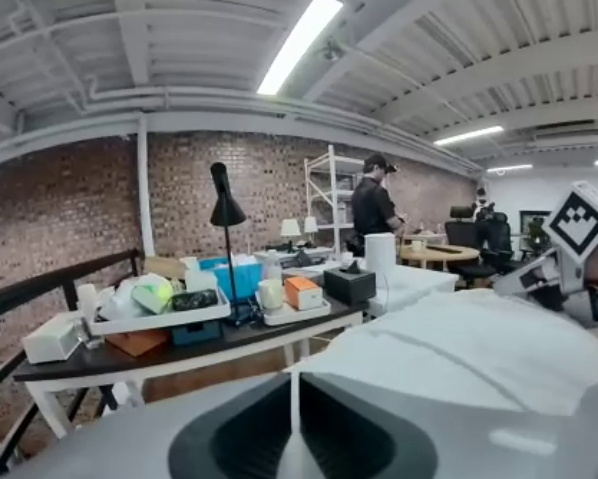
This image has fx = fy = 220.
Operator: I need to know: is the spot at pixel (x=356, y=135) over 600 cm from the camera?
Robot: No.
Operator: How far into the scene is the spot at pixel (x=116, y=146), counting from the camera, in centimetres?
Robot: Approx. 204 cm.
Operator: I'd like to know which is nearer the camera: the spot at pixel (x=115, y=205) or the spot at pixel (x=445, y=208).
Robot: The spot at pixel (x=115, y=205).
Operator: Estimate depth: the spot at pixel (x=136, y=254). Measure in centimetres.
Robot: Approx. 211 cm.
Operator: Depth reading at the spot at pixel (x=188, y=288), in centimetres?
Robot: Approx. 59 cm.
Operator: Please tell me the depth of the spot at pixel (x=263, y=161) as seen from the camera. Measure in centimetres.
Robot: Approx. 285 cm.
